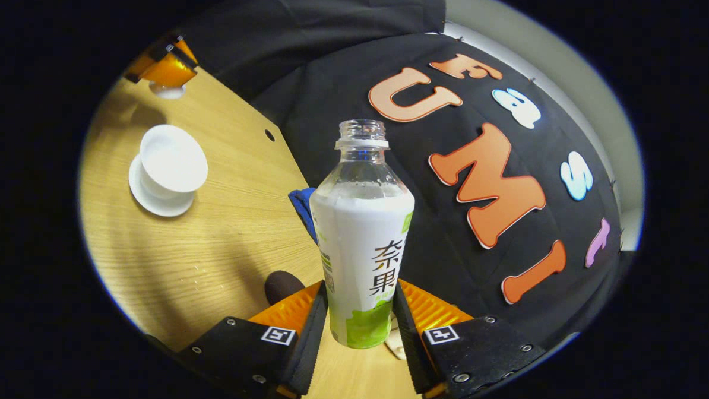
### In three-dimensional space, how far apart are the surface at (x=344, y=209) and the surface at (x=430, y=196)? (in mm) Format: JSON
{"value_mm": 435}

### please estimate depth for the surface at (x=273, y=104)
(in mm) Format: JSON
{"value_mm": 558}

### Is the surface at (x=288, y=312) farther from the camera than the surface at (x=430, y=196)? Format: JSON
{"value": false}

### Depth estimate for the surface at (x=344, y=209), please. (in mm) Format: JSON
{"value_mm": 88}

